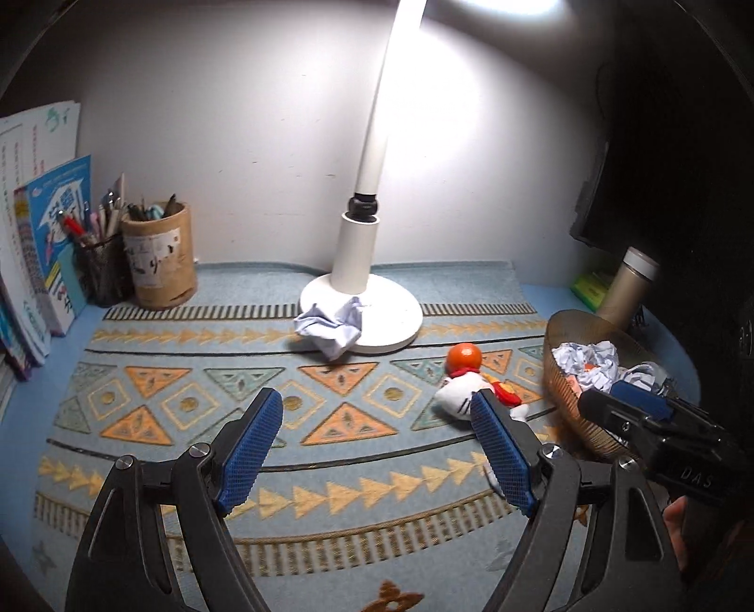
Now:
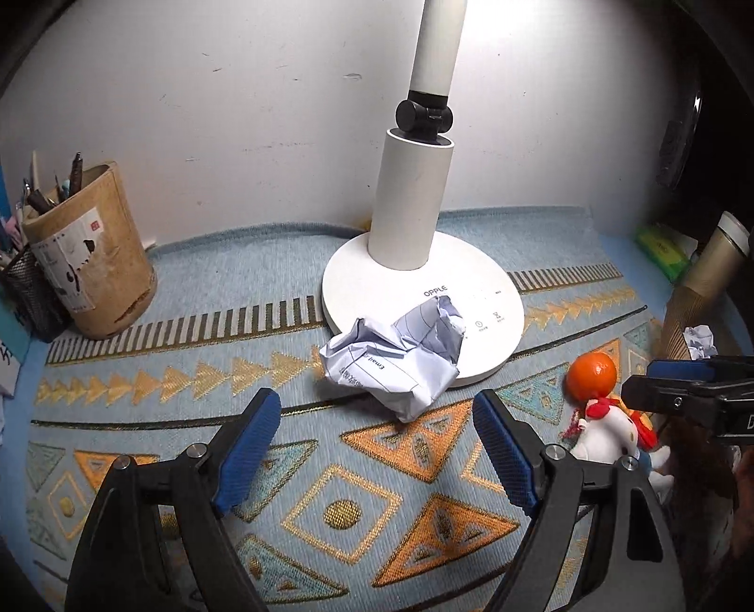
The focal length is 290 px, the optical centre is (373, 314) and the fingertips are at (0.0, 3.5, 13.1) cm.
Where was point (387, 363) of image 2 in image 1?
[326, 328]
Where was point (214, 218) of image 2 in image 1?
[240, 252]
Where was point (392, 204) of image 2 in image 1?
[342, 255]
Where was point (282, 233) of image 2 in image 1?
[280, 269]
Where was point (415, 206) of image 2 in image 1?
[356, 258]
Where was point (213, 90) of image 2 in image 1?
[250, 174]
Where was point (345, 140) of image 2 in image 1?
[323, 215]
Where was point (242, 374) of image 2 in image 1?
[249, 335]
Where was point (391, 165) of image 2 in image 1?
[342, 234]
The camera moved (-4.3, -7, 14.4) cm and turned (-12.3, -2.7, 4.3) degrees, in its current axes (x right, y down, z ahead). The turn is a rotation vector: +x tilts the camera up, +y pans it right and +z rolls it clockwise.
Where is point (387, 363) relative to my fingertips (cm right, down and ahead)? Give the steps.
Same point in image 1: (326, 328)
Lens distortion: small
Without the rotation = (326, 328) rotated by (12.3, 2.7, -4.3) degrees = (338, 268)
Disparity in y = 268 − 363 = -95 px
Pixels from centre = 268 − 314 = -46 px
Depth = (focal length × move down − pixels from centre × move ahead) ÷ disparity = (290 × (-7) − (-46) × 14.4) ÷ (-95) = (-2030 − (-662.4)) ÷ (-95) = -1367.6 ÷ (-95) = 14.4 cm
Right of the camera = (x − centre x) × depth ÷ focal length = (387 − 373) × 14.4 ÷ 290 = 0.7 cm
Down from the camera = (y − centre y) × depth ÷ focal length = (363 − 314) × 14.4 ÷ 290 = 2.4 cm
Offset = (right, down, depth) − fingertips = (0.7, 2.4, 14.4) − (0.0, 3.5, 13.1) = (0.7, -1.1, 1.3) cm
Is that point where the fingertips would close? no
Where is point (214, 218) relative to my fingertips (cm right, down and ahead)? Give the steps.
Same point in image 1: (240, 252)
Lens distortion: too large to triangulate
Estimated depth ≈ 22.2 cm
Right of the camera ≈ -14.4 cm
Down from the camera ≈ -8.6 cm
Offset = (right, down, depth) − fingertips = (-14.4, -8.6, 22.2) − (0.0, 3.5, 13.1) = (-14.4, -12.1, 9.1) cm
Is that point where the fingertips would close? no
